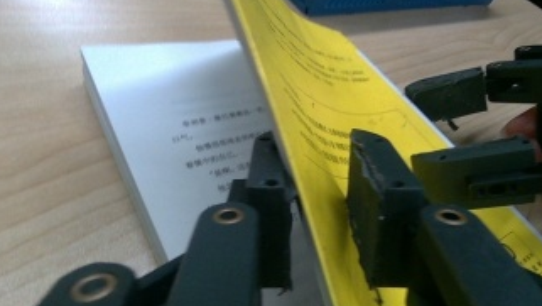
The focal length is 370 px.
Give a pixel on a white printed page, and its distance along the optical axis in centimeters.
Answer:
[183, 134], 14.4 centimeters

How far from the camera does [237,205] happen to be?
0.258ft

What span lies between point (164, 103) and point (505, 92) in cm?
17.0

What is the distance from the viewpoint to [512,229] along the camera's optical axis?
155 millimetres

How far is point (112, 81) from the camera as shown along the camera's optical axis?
0.15m

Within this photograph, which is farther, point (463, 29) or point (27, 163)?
point (463, 29)

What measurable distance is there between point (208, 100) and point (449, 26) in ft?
0.84

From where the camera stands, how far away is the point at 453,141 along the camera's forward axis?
207 millimetres

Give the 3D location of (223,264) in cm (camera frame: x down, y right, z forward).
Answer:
(1.9, -0.8, 6.1)

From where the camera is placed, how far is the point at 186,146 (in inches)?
5.53

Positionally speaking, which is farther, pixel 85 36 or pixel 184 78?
pixel 85 36

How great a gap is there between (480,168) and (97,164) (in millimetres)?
141

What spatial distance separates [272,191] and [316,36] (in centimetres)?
13.9

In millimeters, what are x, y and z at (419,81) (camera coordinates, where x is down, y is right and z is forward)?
(-39, 83, 199)

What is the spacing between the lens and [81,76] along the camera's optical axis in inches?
6.74

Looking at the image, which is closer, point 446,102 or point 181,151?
point 181,151

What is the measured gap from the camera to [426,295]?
0.233 ft

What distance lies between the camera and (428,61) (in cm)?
26.2
